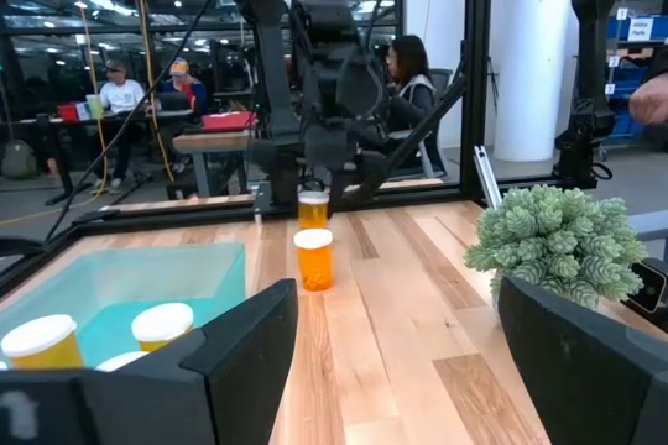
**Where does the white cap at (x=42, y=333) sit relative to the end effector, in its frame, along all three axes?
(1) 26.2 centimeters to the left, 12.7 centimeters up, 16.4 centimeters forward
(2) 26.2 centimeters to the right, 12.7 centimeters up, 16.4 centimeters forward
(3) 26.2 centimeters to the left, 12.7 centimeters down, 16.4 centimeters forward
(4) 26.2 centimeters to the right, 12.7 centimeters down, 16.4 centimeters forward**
3

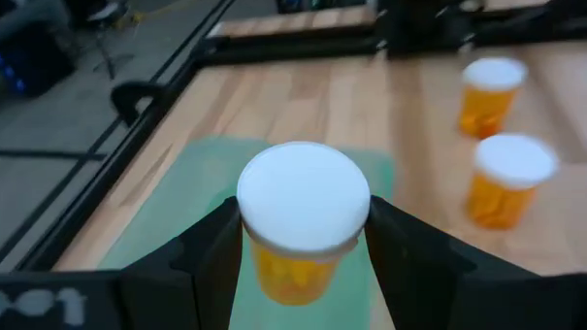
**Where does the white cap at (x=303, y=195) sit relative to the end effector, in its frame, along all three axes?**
0.2 centimeters to the left, 0.9 centimeters up, 0.4 centimeters back.

